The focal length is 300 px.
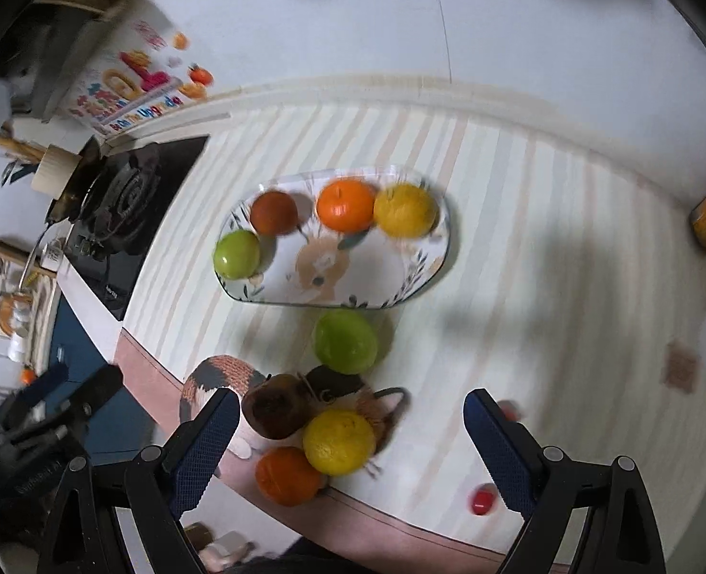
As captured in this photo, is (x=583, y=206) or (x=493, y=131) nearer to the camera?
(x=583, y=206)

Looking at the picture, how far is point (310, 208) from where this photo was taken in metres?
0.343

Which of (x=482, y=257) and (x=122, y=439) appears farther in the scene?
(x=122, y=439)

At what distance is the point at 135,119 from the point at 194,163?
0.439 metres

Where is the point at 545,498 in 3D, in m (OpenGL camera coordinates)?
(0.046, -0.049, -0.045)

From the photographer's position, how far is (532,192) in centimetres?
27.8

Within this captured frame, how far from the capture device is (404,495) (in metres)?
0.229

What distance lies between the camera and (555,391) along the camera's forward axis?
218 mm

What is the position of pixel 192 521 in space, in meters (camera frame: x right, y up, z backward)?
(-0.868, -1.227, -1.031)

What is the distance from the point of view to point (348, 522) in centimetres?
23.3

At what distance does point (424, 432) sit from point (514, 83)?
400mm

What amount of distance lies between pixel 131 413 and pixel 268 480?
144.9 cm

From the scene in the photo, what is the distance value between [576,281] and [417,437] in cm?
22.3

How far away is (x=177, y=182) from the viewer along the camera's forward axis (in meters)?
0.474

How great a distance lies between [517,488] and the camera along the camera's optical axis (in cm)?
6.0

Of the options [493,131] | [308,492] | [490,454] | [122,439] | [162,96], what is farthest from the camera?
[122,439]

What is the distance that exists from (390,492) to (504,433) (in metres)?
0.219

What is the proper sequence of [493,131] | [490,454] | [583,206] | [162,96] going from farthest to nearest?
[162,96] > [493,131] > [583,206] > [490,454]

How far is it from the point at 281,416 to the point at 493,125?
41.6 cm

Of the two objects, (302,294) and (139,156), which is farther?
(139,156)

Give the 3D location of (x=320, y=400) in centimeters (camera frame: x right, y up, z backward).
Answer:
(-3.2, -11.3, -28.1)

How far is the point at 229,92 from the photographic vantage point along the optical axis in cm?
44.6

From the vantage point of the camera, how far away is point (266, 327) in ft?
1.061
